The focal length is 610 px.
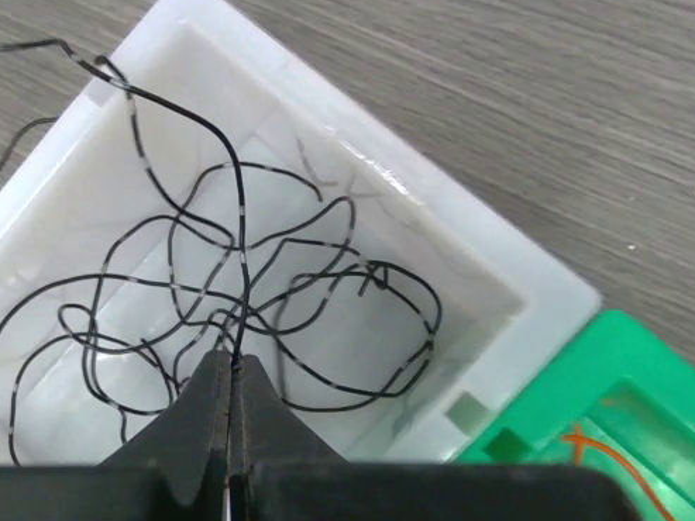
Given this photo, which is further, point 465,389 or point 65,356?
point 65,356

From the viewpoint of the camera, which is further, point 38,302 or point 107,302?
point 107,302

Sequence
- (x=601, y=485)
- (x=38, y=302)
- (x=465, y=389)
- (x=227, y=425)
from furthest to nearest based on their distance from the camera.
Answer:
(x=38, y=302) > (x=465, y=389) > (x=227, y=425) > (x=601, y=485)

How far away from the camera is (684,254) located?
0.207 meters

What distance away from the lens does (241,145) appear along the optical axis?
0.687 ft

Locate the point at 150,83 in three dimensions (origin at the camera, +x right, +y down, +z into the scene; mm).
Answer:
(-48, -43, 143)

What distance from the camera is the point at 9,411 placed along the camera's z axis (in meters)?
0.194

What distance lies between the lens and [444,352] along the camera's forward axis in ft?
0.665

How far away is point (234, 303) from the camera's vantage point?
207 millimetres

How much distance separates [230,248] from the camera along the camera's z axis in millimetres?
209

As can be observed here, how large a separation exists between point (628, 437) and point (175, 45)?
156mm

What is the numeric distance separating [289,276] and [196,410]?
111 millimetres

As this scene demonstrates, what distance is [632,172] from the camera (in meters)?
0.211

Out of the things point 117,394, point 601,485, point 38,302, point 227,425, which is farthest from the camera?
point 117,394

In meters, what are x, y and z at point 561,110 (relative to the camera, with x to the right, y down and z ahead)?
(0.068, -0.048, 0.215)

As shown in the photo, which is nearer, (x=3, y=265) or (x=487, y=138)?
(x=3, y=265)

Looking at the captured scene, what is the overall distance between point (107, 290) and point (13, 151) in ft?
0.247

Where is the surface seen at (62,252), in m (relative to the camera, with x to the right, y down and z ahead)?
(-0.082, -0.003, 0.165)

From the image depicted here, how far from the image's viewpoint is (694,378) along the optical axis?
125mm

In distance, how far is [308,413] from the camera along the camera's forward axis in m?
0.203

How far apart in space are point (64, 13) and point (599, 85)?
0.647 ft

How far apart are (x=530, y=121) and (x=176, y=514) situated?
19.8 centimetres

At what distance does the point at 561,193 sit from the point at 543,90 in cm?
3.5
